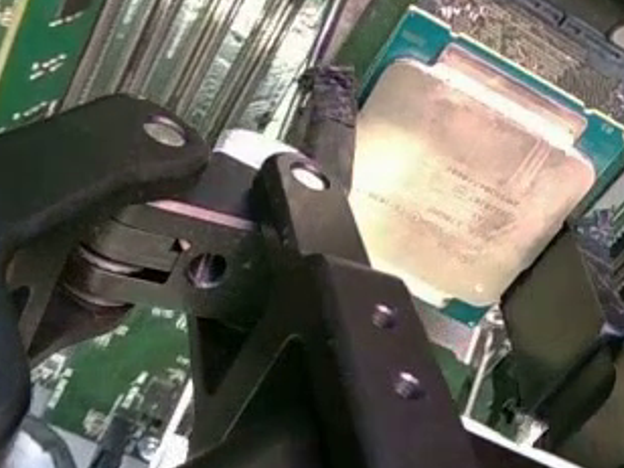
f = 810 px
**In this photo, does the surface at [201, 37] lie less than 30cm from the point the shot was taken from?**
yes

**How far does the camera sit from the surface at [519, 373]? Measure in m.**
approximately 0.139m

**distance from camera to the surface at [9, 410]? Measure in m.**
approximately 0.064m

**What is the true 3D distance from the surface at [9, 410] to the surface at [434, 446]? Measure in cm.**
approximately 3.6cm

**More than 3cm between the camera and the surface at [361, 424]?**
yes

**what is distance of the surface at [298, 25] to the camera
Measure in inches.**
approximately 6.3in

